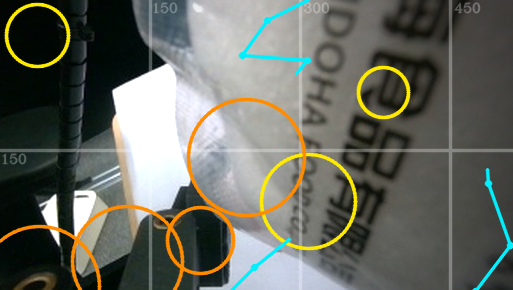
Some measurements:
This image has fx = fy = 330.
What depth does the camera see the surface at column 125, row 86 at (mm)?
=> 379 millimetres
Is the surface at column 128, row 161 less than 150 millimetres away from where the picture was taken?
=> no
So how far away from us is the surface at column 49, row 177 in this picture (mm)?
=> 231 millimetres
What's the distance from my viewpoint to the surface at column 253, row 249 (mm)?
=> 215 millimetres
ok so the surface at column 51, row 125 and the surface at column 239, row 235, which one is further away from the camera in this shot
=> the surface at column 51, row 125
